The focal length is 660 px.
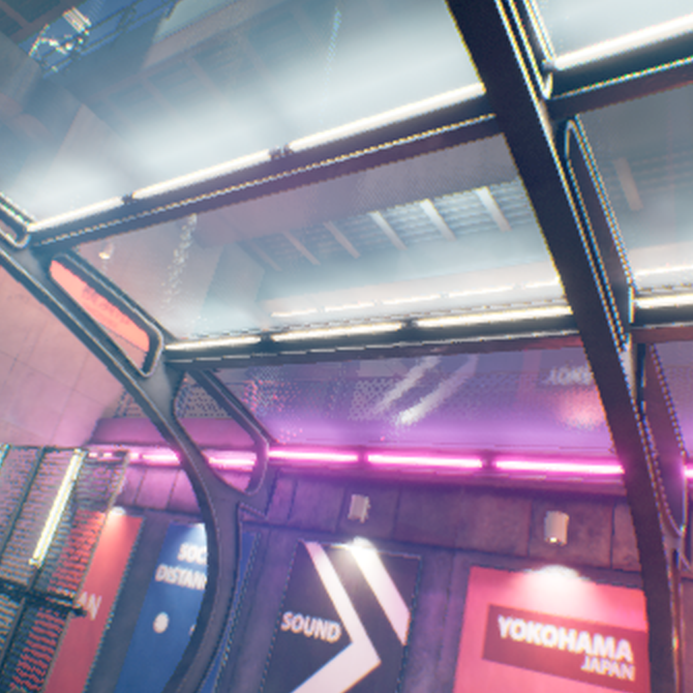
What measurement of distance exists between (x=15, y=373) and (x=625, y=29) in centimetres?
1594

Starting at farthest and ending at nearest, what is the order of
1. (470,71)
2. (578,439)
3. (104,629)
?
(470,71)
(104,629)
(578,439)

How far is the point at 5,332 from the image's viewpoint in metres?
16.2

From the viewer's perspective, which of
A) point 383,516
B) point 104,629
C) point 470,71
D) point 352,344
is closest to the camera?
point 352,344

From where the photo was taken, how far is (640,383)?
23.0 feet

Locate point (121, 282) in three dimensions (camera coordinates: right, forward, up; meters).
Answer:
(-6.73, 19.26, 1.90)

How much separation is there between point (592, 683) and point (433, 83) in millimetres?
12981

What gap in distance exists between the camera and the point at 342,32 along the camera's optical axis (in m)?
15.4

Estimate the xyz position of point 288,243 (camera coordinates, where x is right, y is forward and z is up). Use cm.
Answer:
(-213, 2345, 367)

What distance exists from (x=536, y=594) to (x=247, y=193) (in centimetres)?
725

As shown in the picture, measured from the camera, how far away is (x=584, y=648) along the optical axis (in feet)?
30.6

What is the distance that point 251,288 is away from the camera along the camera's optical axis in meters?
24.6

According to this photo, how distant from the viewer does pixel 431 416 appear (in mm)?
13085

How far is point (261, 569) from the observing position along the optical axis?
13.0 meters

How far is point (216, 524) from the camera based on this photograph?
37.8 feet

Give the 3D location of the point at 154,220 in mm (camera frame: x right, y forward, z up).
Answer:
(-2286, 7685, 1486)

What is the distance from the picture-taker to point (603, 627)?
9340 mm

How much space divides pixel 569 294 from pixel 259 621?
933 centimetres

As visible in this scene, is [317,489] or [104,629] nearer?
[317,489]

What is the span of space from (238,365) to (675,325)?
6.04 m

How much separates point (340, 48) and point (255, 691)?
13928 millimetres

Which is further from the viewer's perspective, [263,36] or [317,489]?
[263,36]

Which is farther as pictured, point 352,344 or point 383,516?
point 383,516
